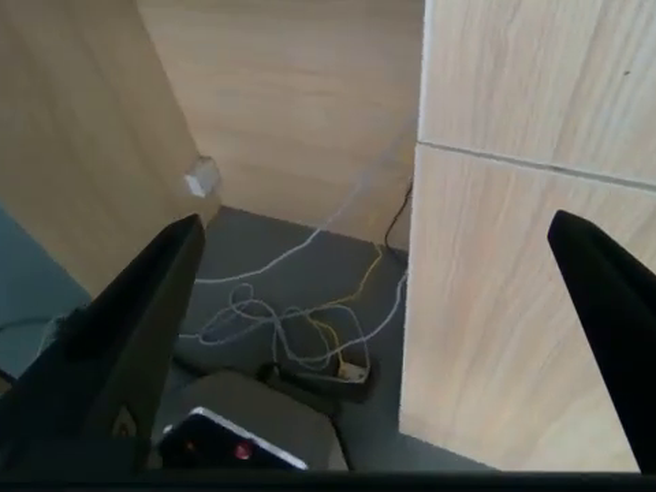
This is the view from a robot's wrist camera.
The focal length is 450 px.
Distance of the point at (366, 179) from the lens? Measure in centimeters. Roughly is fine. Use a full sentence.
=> The distance between the lens and the point at (366, 179) is 108 centimeters.
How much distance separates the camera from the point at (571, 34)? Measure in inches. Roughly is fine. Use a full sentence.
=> From the viewpoint of this photo, the point at (571, 34) is 9 inches away.
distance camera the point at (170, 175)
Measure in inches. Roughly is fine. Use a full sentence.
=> Along the camera's viewing axis, the point at (170, 175) is 48 inches out.
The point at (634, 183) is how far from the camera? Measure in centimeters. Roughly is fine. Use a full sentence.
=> Relative to the camera, the point at (634, 183) sits at a depth of 29 centimeters.
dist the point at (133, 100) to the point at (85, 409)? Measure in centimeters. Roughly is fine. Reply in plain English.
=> Straight-line distance, the point at (133, 100) to the point at (85, 409): 113 centimeters.
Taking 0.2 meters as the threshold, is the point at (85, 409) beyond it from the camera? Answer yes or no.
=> no
